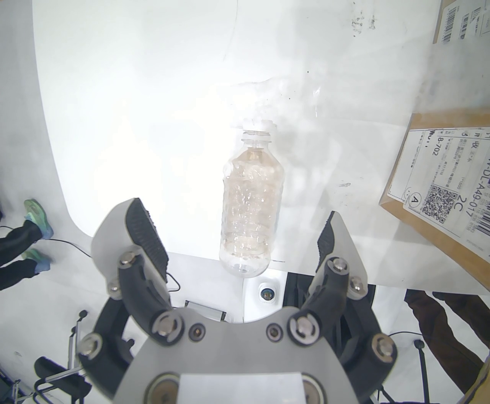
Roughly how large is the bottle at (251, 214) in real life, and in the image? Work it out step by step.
Real size ≈ 17.5 cm
Edges: (248, 277), (256, 121)
Apparent size = √((256 - 248)² + (277 - 121)²) = 156 px
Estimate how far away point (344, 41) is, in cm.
17.2
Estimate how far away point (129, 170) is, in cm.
26.3
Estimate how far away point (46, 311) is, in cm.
155.4
